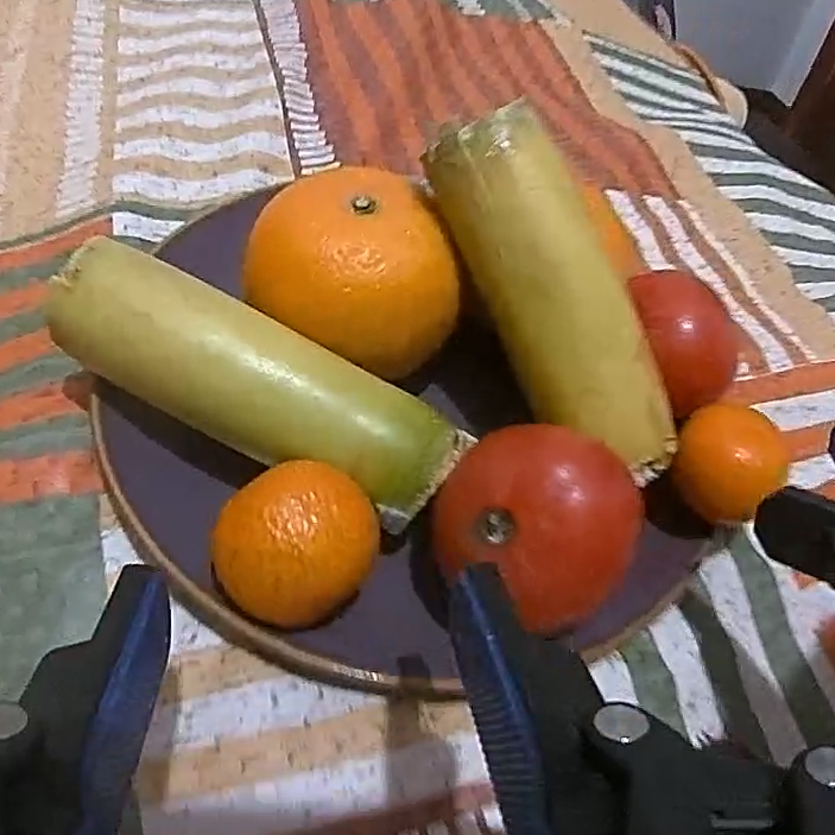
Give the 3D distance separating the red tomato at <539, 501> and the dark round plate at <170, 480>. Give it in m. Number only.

0.092

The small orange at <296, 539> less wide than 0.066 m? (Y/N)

Y

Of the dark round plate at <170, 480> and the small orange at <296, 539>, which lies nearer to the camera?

small orange

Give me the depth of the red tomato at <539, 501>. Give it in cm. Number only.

14.7

